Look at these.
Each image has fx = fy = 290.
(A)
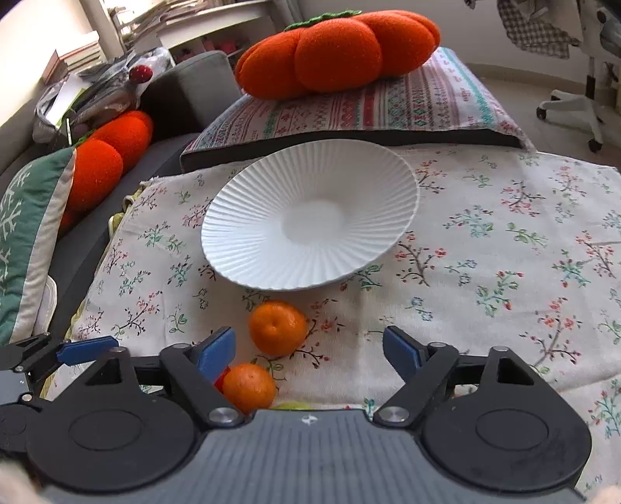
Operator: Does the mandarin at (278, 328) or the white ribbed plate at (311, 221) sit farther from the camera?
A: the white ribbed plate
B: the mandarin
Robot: A
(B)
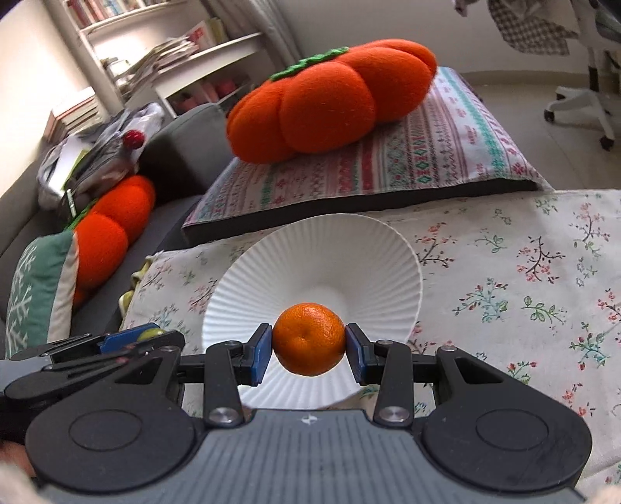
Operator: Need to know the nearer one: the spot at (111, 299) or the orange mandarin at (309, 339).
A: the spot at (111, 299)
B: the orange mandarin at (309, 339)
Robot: B
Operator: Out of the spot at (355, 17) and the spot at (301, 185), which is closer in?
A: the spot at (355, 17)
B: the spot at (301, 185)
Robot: B
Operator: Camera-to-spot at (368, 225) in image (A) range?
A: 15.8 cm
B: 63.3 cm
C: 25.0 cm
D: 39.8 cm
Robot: C
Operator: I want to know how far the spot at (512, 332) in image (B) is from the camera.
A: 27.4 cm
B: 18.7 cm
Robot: B
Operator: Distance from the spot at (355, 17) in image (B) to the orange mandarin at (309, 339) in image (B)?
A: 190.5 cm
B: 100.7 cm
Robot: A
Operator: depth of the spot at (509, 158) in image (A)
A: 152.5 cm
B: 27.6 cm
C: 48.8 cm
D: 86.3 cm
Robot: B
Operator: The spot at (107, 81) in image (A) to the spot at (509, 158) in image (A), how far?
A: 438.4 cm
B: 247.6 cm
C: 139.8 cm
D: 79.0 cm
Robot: D
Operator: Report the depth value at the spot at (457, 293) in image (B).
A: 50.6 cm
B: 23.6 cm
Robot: B
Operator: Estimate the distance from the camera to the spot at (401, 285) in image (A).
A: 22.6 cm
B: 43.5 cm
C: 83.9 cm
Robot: A
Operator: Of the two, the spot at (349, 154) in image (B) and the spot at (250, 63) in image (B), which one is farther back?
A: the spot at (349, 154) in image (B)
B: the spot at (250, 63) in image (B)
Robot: B
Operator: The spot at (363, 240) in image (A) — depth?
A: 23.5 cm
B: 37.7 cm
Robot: A
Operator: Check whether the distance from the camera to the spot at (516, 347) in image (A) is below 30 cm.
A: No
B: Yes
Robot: B
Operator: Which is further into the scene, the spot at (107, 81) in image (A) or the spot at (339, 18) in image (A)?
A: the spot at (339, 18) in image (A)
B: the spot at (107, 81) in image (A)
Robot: B
